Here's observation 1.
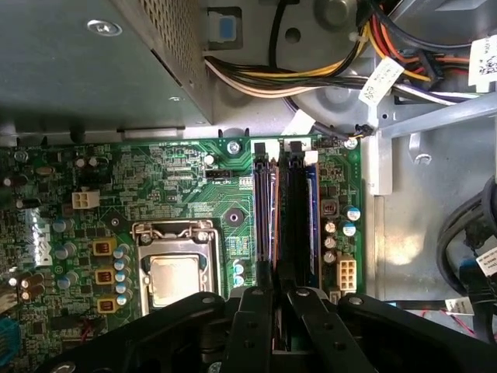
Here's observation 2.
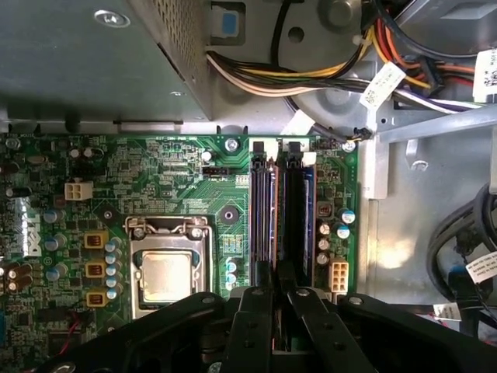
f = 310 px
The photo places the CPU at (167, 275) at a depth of 7.4 in.
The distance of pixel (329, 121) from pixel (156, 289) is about 6.0 in.
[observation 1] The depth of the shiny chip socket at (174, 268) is 7.5 in.
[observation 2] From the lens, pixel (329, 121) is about 7.8 in away.
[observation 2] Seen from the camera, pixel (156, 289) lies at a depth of 7.5 in.
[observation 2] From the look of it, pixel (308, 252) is 6.8 in from the camera.
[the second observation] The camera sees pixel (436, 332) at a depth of 3.4 in.
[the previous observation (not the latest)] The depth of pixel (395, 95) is 7.6 in.
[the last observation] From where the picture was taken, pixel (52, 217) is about 7.1 in away.
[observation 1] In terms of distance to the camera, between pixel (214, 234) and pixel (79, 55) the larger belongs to pixel (214, 234).
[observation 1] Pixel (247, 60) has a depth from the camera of 7.7 in.
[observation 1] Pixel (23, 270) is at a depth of 7.7 in.
